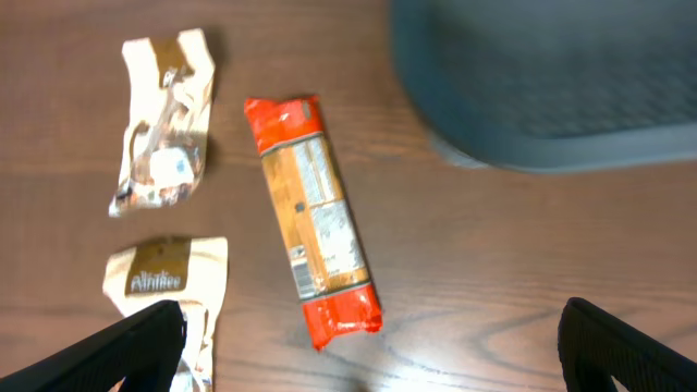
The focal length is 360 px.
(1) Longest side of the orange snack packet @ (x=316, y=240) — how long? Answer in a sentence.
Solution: It measures roughly 28.1 cm.
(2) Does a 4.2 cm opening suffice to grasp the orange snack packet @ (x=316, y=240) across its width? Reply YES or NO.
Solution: NO
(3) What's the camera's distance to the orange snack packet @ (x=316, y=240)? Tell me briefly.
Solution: Around 40.6 cm.
